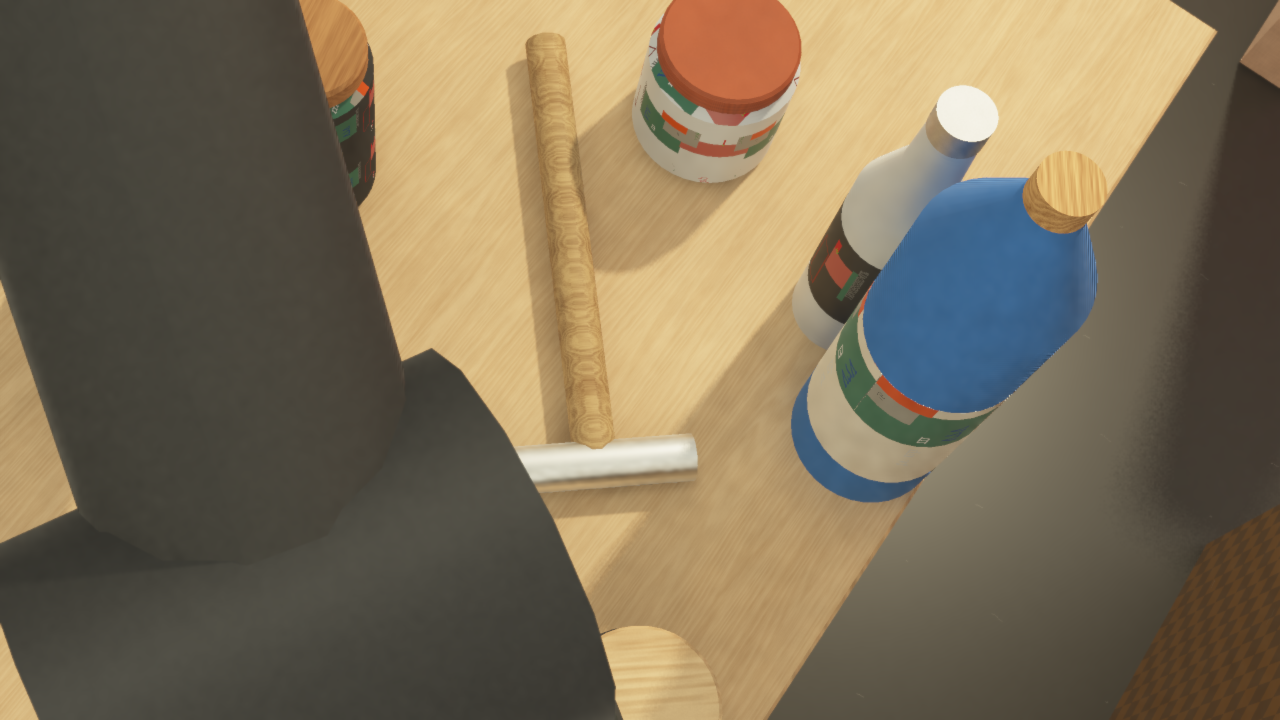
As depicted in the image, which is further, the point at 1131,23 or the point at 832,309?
the point at 1131,23

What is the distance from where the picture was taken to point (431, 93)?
0.977 meters

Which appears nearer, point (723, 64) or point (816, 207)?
point (723, 64)

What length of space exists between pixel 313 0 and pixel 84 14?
1.708 feet

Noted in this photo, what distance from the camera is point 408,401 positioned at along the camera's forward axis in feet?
1.234

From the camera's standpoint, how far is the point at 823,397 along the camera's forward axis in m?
0.861

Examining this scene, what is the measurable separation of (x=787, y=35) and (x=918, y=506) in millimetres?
784

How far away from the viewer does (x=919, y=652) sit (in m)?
1.543

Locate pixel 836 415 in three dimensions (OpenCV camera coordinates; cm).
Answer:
(10.4, 2.9, 85.0)

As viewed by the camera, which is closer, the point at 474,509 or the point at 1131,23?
the point at 474,509

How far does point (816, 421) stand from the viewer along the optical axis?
88.0 cm

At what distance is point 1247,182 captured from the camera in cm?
179.6

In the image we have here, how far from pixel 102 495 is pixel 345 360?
0.061m

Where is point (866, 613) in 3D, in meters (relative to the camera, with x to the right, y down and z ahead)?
(0.219, 0.245, 1.550)

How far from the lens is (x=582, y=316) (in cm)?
90.9

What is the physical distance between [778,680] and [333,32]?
41.8 cm

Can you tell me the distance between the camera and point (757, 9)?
0.918 meters
